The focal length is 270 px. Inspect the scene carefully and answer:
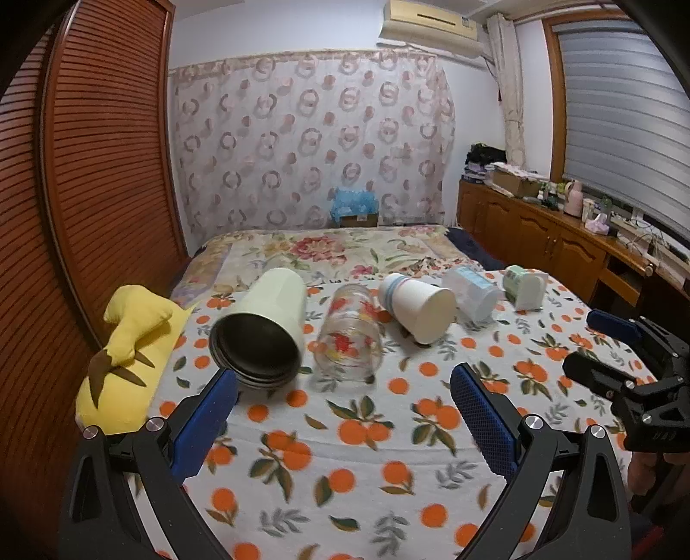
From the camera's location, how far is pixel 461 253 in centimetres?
123.0

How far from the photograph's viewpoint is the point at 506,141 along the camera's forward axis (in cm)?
166.9

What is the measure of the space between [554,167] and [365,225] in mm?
1613

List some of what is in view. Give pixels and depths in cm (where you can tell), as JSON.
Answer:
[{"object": "orange-print bedspread", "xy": [345, 435], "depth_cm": 20.5}, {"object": "clear plastic cup", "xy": [470, 293]}, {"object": "yellow plush toy", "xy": [130, 353], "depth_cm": 35.8}, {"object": "flowered glass", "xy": [349, 334]}, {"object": "cream steel tumbler", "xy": [263, 328]}, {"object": "slatted wooden wardrobe", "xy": [95, 181]}]

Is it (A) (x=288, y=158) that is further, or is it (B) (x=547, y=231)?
(A) (x=288, y=158)

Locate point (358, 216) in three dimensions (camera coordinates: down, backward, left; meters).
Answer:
(-0.580, -1.974, -0.107)

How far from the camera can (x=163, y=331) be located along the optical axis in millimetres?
471

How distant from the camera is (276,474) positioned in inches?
6.72

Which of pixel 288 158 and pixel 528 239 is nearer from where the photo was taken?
pixel 528 239

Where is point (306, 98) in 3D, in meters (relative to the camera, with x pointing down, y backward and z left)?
(-1.483, -1.621, 0.285)

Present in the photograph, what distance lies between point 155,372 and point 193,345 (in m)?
0.212

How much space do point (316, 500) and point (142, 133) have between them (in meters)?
1.227

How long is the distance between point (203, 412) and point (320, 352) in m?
0.203

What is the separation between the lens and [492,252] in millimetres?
1825

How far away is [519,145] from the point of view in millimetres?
1581

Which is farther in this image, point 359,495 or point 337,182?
point 337,182

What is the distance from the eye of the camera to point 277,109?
5.352 feet

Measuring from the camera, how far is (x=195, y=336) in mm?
312
